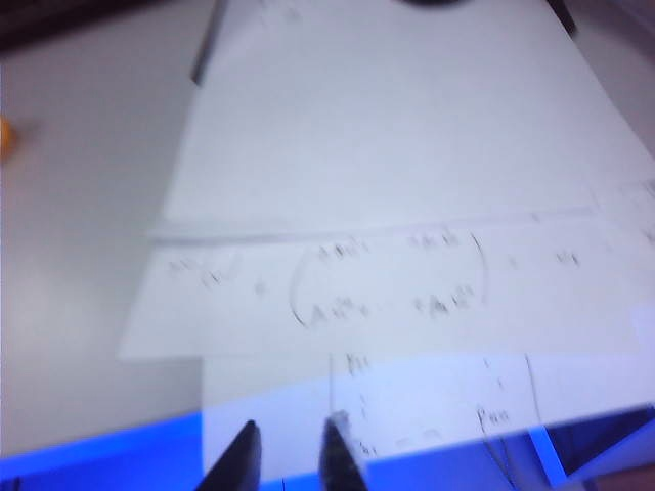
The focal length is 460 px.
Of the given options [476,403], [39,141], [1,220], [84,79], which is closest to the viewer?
[476,403]

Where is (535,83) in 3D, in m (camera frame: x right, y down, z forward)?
(0.117, -0.093, 0.270)

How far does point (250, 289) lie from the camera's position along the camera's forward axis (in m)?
0.215

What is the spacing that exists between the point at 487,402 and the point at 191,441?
0.112 metres

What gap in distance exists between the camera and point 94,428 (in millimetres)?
188

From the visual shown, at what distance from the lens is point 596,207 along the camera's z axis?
0.703ft

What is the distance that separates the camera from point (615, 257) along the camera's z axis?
0.651 ft

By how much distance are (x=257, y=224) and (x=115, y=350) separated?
87 mm

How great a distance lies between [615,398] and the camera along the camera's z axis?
16.6 centimetres

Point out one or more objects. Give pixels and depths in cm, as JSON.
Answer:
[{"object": "printed papers", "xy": [409, 286], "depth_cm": 20.3}]

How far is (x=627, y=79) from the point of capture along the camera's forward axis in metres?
0.262

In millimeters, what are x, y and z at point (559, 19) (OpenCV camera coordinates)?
(147, -146, 304)

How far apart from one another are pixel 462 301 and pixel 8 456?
7.65 inches

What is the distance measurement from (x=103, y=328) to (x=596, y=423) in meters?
0.206

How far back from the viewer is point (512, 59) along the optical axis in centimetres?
28.5

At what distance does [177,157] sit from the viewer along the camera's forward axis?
28.1 centimetres

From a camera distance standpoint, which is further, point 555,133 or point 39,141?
point 39,141

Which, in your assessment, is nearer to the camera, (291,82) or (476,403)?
(476,403)
